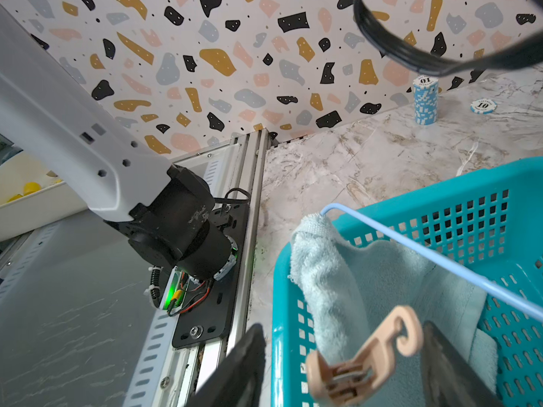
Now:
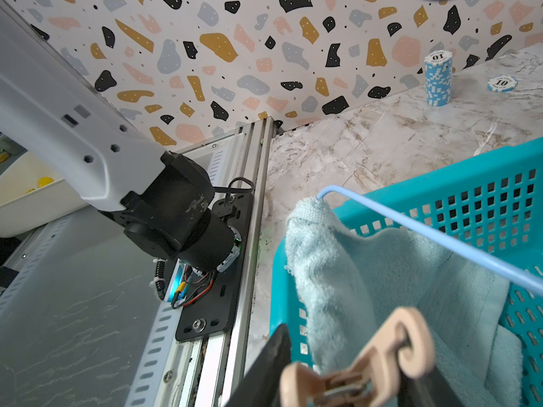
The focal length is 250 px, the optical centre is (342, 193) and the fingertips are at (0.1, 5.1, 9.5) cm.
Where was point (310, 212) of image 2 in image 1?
[315, 226]
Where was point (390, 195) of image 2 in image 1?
[382, 211]
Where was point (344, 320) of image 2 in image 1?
[345, 321]
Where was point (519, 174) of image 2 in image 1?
[494, 193]
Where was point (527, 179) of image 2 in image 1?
[501, 198]
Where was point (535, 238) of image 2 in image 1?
[510, 250]
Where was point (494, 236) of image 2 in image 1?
[474, 247]
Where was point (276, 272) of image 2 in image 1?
[277, 280]
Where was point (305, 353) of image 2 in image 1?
[304, 355]
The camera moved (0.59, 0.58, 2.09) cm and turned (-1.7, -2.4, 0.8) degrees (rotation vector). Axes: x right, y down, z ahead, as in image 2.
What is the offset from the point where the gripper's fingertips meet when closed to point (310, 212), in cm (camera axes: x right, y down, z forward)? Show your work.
In image 1: (315, 226)
Lens distortion: small
With the camera's turn undone = (315, 226) rotated by (1.7, 2.4, -0.8) degrees = (326, 219)
Shift in x = 326 - 310 = 16 px
Pixels from centre = 326 - 342 = -16 px
Depth = (focal length * move right - pixels from centre * move ahead) / shift = (250 * 0.59 - (-16) * 2.09) / 16 = (147.5 - (-33.44)) / 16 = 180.94 / 16 = 11.3 cm
Right of the camera = (x - centre x) * depth / focal length = (310 - 342) * 11.3 / 250 = -1.4 cm
Down from the camera = (y - centre y) * depth / focal length = (212 - 193) * 11.3 / 250 = 0.9 cm
From the fingertips = (right, down, depth) - fingertips = (-1.4, 0.9, 11.3) - (0.1, 5.1, 9.5) = (-1.5, -4.2, 1.8) cm
Between the fingers? no
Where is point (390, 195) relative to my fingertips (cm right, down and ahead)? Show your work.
In image 1: (382, 211)
Lens distortion: small
With the camera's turn undone = (382, 211) rotated by (1.7, 2.4, -0.8) degrees = (393, 203)
Shift in y = 203 - 195 = 8 px, too small to triangulate
Estimated depth ~ 20.0 cm
Right of the camera = (x - centre x) * depth / focal length = (390 - 342) * 20.0 / 250 = 3.8 cm
Down from the camera = (y - centre y) * depth / focal length = (195 - 193) * 20.0 / 250 = 0.2 cm
From the fingertips = (right, down, depth) - fingertips = (3.8, 0.2, 20.0) - (0.1, 5.1, 9.5) = (3.7, -4.9, 10.5) cm
Between the fingers? no
